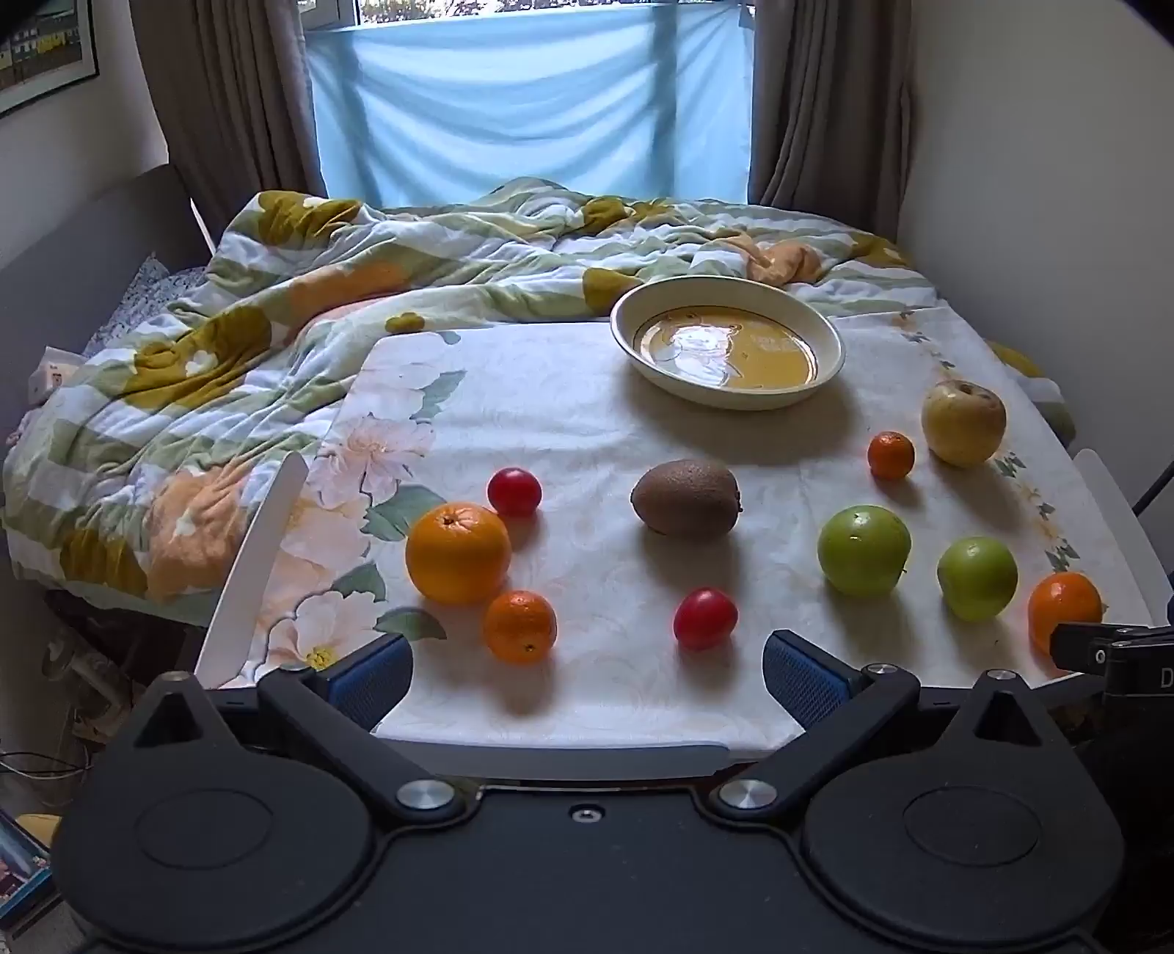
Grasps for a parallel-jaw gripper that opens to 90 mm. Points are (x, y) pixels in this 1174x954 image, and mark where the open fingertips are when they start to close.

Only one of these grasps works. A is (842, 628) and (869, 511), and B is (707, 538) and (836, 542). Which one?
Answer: A

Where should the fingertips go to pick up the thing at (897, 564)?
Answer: [[786, 547], [922, 574]]

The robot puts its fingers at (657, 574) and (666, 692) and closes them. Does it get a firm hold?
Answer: No

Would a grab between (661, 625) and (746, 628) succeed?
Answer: Yes

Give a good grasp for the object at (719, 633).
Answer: [[656, 614], [751, 641]]

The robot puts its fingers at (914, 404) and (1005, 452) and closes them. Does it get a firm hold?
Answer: Yes

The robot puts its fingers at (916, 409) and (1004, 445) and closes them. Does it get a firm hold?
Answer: Yes

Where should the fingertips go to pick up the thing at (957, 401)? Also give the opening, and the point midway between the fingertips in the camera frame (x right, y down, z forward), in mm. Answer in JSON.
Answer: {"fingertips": [[913, 397], [1008, 456]], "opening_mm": 90, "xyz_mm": [281, -65, 338]}

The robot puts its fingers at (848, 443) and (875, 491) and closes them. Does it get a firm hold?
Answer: No

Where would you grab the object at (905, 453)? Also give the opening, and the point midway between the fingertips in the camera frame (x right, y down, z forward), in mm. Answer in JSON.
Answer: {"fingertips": [[853, 463], [919, 465]], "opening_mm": 57, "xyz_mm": [212, -34, 345]}

